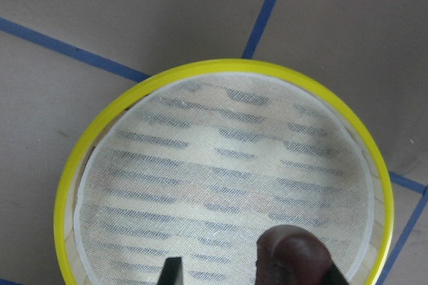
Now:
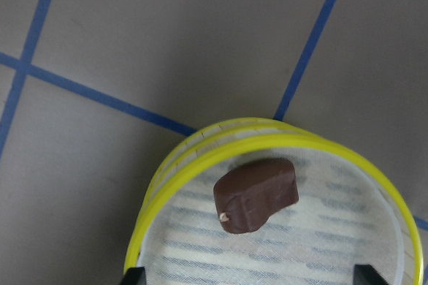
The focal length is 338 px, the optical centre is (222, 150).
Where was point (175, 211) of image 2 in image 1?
[118, 156]
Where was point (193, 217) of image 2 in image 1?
[139, 162]
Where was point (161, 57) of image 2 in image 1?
out of view
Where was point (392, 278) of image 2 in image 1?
[363, 228]
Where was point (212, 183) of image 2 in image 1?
[159, 123]
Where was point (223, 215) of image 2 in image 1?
moved
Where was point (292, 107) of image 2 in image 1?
[258, 50]
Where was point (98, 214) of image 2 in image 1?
[47, 171]
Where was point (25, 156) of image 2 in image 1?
out of view
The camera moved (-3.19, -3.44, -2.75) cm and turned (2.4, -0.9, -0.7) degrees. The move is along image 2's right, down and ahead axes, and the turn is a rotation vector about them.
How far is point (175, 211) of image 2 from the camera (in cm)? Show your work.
Same point in image 1: (118, 156)
Lens distortion: small
Corrected for the turn = (118, 156) rotated by (-2.4, 0.9, 0.7) degrees = (123, 169)
Shift in x = 123 - 175 = -52 px
Pixels from centre = 123 - 222 = -99 px
Depth = (focal length * move right - pixels from centre * move ahead) / shift = (338 * (-3.19) - (-99) * (-2.75)) / (-52) = (-1078.22 - 272.25) / (-52) = -1350.47 / (-52) = 26.0 cm
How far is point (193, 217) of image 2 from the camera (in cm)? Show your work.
Same point in image 1: (139, 162)
Lens distortion: small
Corrected for the turn = (139, 162) rotated by (-2.4, 0.9, 0.7) degrees = (144, 175)
Shift in x = 144 - 193 = -49 px
Pixels from centre = 144 - 222 = -78 px
Depth = (focal length * move right - pixels from centre * move ahead) / shift = (338 * (-3.19) - (-78) * (-2.75)) / (-49) = (-1078.22 - 214.5) / (-49) = -1292.72 / (-49) = 26.4 cm
